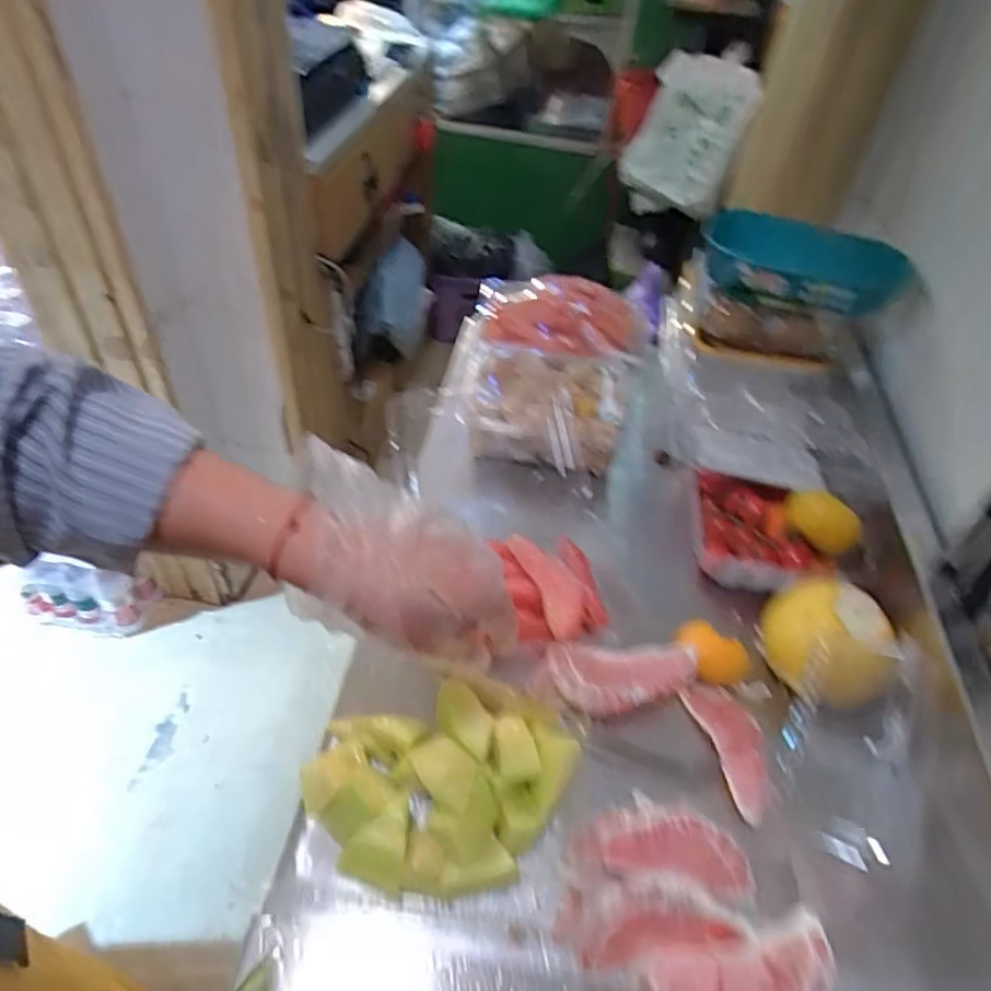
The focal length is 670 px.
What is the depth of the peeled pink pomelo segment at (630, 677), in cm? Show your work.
Edges: (546, 669), (697, 671)
Physical size ≈ 11.5 cm
Size in the image = √((697 - 546)² + (671 - 669)²) = 151 px
Distance from the camera = focal length · physical size / size in the image = 670 · 11.5 / 151 = 51.0 cm
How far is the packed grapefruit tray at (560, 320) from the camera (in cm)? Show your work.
Edges: (477, 310), (640, 324)
Physical size ≈ 19.4 cm
Size in the image = √((640 - 477)² + (324 - 310)²) = 164 px
Distance from the camera = focal length · physical size / size in the image = 670 · 19.4 / 164 = 79.3 cm
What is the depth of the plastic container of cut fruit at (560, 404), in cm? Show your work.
Edges: (468, 404), (626, 404)
Physical size ≈ 16.9 cm
Size in the image = 626 - 468 = 158 px
Distance from the camera = focal length · physical size / size in the image = 670 · 16.9 / 158 = 71.7 cm
